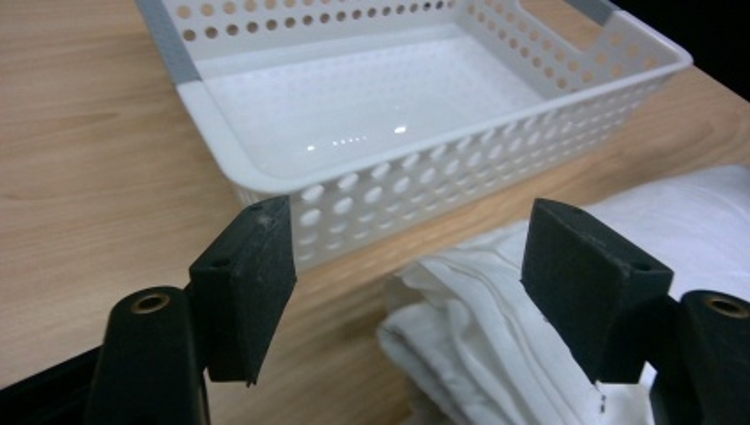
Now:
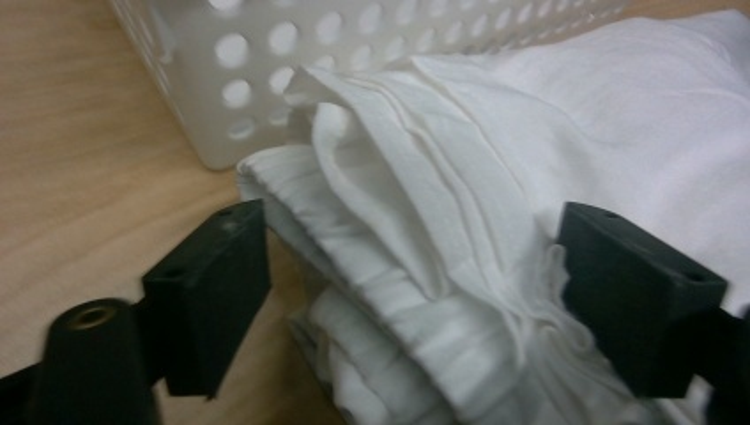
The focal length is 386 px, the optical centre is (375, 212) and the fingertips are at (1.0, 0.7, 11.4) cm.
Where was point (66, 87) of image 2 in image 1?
[180, 209]
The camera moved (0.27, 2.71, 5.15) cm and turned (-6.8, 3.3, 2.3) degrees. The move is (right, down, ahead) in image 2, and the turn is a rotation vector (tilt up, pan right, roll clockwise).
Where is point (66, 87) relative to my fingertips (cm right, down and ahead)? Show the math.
In image 1: (180, 209)
Lens distortion: small
Corrected for the turn = (180, 209) rotated by (6.8, -3.3, -2.3) degrees = (149, 171)
Parallax in y = 171 - 87 = 84 px
Pixels from centre = 171 - 212 = -41 px
Depth = (focal length × move down - pixels from centre × move ahead) / parallax = (386 × 2.71 - (-41) × 5.15) / 84 = (1046.06 - (-211.15)) / 84 = 1257.21 / 84 = 15.0 cm
Right of the camera ≈ -12.2 cm
Down from the camera ≈ -4.9 cm
Offset = (right, down, depth) - fingertips = (-12.2, -4.9, 15.0) - (1.0, 0.7, 11.4) = (-13.2, -5.6, 3.6) cm
Would closing now pinch that exact spot? no
